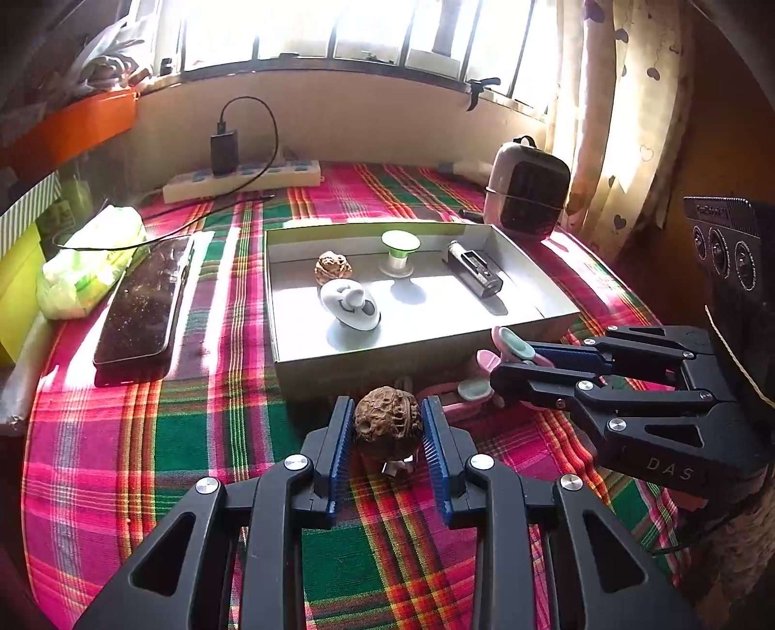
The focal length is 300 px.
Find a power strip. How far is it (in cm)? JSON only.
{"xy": [197, 184], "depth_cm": 34.3}
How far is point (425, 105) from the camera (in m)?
0.48
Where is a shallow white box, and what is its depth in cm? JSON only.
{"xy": [434, 324], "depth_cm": 23.1}
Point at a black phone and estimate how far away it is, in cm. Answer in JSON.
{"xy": [135, 342], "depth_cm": 16.0}
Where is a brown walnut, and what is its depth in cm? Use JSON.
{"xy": [388, 423], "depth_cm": 10.5}
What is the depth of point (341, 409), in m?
0.11
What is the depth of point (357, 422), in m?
0.11
